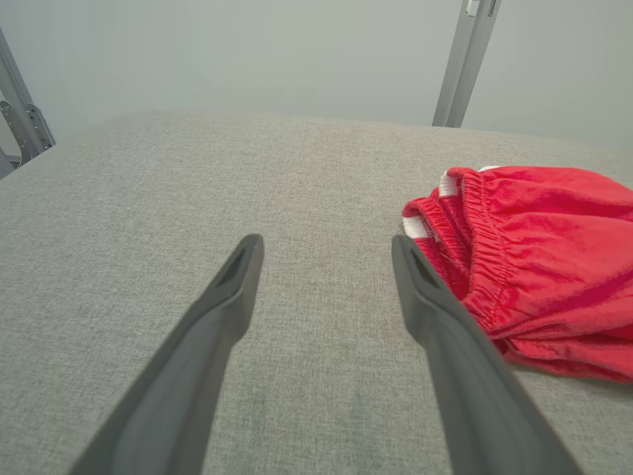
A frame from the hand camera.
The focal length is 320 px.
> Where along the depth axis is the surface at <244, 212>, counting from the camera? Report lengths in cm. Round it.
23
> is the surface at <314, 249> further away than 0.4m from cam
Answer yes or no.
no
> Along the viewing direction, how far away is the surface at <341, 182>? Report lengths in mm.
265
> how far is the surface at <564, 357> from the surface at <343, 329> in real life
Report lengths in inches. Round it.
4
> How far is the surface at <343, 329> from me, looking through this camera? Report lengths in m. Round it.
0.17
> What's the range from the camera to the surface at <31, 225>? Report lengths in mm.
220
